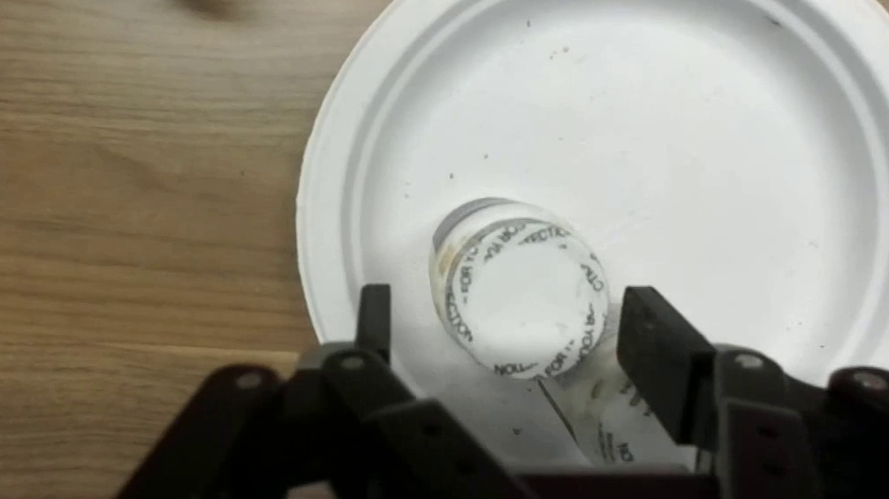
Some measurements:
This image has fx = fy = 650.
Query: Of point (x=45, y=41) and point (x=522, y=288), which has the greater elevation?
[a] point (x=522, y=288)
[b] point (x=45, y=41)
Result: a
